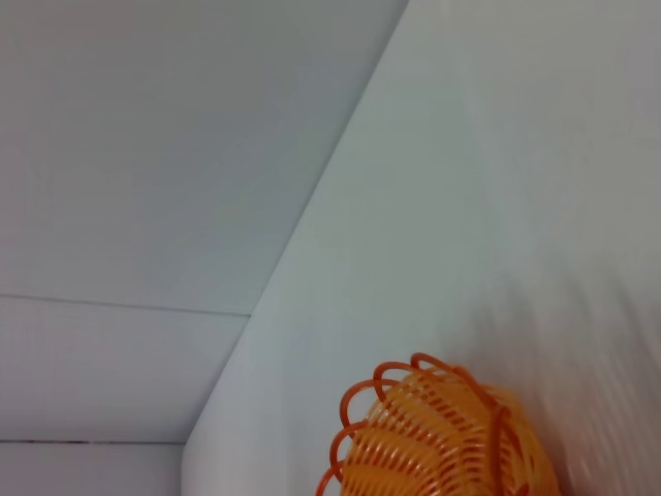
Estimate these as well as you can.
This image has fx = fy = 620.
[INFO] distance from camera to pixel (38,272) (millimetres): 558
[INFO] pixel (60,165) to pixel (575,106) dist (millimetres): 364
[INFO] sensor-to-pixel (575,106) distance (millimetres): 239
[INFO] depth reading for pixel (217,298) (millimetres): 615
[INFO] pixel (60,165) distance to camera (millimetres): 458
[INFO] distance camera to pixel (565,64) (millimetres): 247
